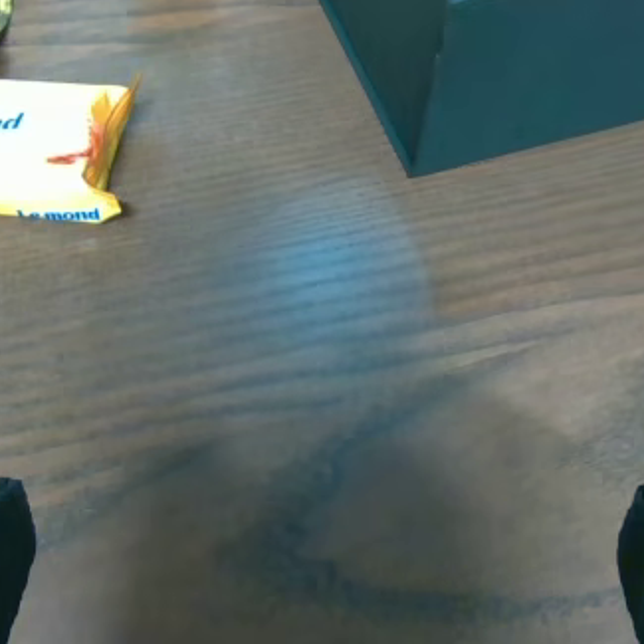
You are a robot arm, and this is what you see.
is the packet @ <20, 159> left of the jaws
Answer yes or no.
Yes.
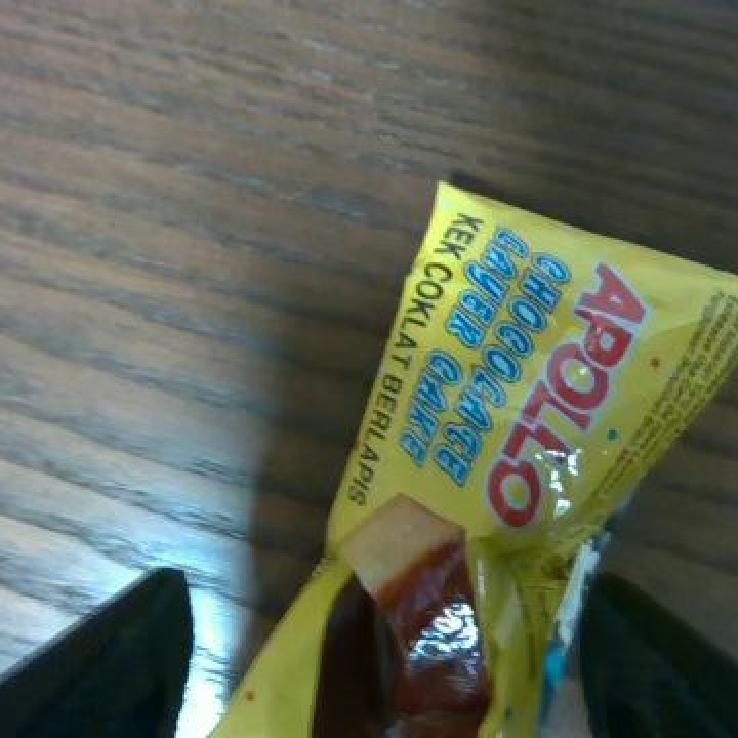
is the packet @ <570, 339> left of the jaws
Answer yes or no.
No.
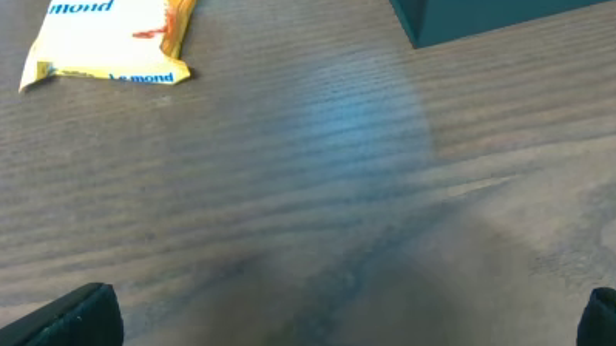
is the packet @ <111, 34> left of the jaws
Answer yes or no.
Yes.
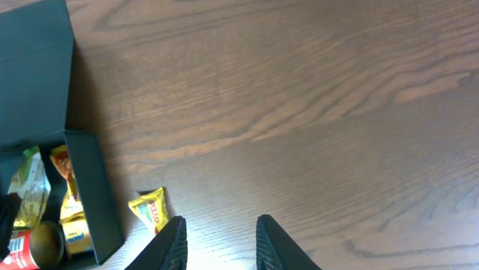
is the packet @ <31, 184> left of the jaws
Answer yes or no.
Yes.
